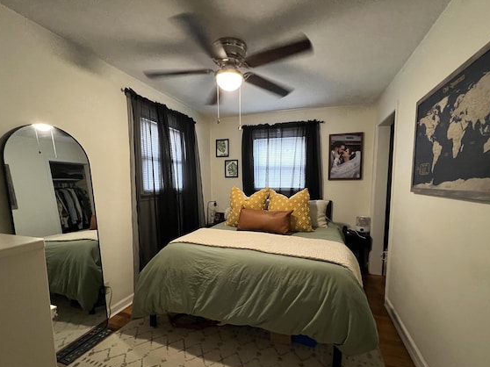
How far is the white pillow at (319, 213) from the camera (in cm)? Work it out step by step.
Edges: (319, 199), (319, 227)
Real size: about 37.2 cm
Apparent size = 227 - 199 = 28 px
Focal length: about 230 px
Depth = focal length * real size / apparent size = 230 * 37.2 / 28 = 305.6 cm
